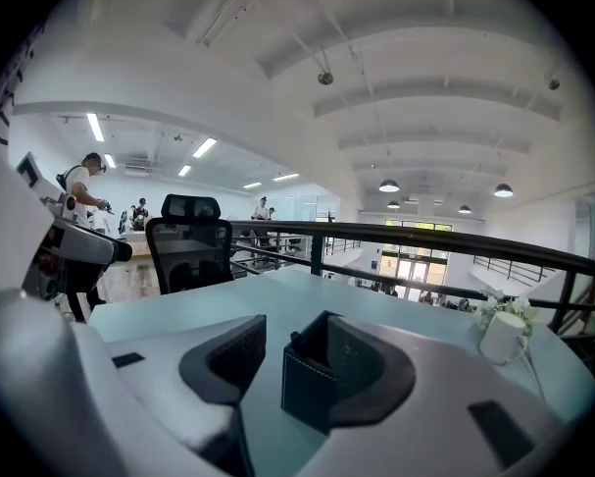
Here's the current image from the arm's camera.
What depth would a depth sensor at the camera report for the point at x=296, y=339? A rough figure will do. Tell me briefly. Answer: About 125 millimeters.
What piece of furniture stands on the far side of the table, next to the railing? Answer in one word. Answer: Chair
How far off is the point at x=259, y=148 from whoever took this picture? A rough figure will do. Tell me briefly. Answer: Somewhere near 2148 millimeters.
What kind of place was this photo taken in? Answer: A large indoor workspace with white walls
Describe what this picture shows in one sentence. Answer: A wide-angle view past a gripper's jaws shows a pale table with a dark open box and a white mug with flowers, with an office chair, a dark railing and several people in a large white room behind.
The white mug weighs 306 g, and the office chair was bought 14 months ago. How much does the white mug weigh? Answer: 306 g
